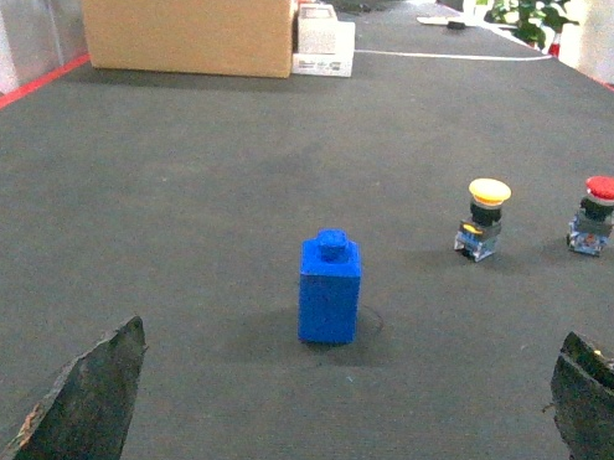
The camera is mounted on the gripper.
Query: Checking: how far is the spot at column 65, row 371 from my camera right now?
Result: 7.9 centimetres
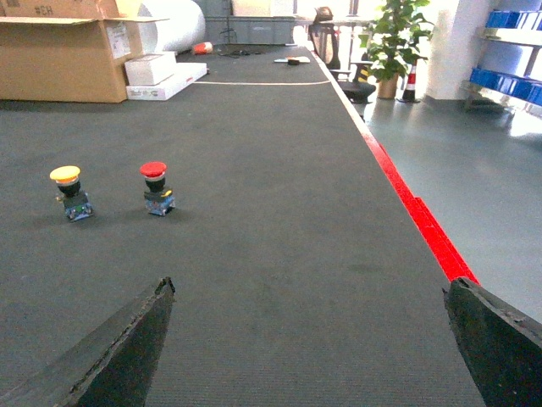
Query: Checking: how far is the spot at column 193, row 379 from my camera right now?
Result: 30.9 centimetres
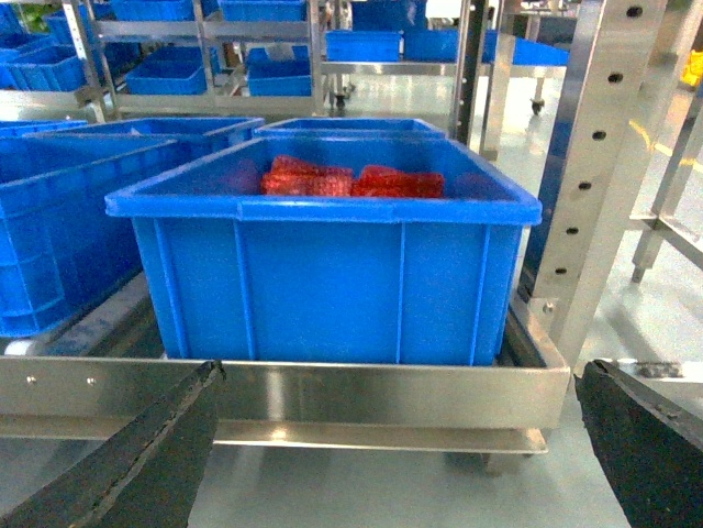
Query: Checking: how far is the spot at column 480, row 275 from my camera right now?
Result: 36.4 centimetres
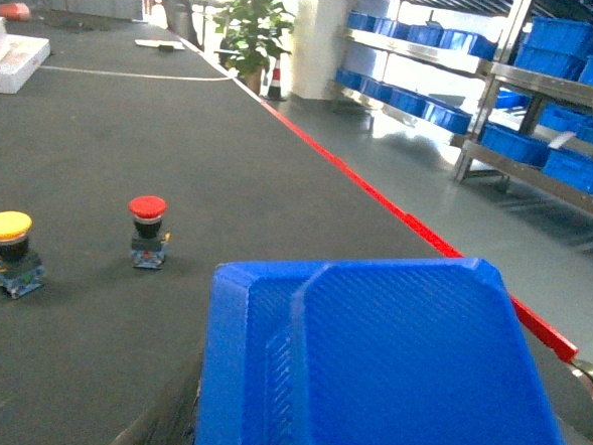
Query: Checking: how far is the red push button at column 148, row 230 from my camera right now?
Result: 44.7 centimetres
